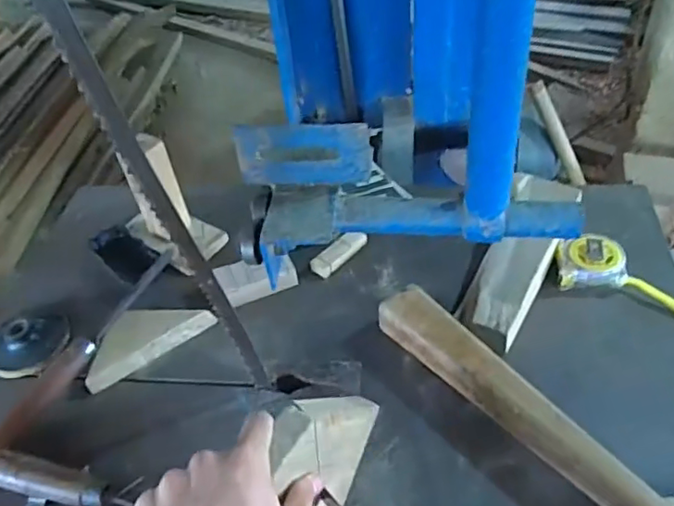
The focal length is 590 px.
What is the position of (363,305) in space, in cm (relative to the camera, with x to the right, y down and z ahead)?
(3.0, 5.9, 66.5)

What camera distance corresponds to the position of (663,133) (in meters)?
1.196

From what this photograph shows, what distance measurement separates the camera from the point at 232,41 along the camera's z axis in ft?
8.117

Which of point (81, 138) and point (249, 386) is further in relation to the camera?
point (81, 138)

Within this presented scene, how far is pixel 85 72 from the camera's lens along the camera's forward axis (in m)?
0.305

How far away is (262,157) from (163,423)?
0.996ft

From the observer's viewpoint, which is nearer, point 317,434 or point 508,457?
point 317,434

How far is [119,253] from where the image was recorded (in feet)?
2.527

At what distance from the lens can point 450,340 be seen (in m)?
0.569

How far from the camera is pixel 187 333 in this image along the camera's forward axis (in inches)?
25.61

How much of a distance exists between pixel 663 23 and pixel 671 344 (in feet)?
2.475

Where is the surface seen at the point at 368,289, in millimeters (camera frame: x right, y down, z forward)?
(36, 42, 683)

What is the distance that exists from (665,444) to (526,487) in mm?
149

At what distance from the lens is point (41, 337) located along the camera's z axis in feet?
2.170

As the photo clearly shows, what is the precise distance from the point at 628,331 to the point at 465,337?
19.0 centimetres

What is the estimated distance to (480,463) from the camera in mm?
527

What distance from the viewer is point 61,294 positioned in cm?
72.6

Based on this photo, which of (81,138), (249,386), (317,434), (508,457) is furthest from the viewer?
(81,138)

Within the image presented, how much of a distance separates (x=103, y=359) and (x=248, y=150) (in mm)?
332

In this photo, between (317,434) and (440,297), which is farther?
(440,297)

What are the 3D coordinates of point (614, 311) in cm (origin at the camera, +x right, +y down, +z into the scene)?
(29.8, 6.3, 63.4)

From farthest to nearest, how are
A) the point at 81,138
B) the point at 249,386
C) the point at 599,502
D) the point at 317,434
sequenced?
the point at 81,138 → the point at 249,386 → the point at 599,502 → the point at 317,434

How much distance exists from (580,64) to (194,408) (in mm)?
2305
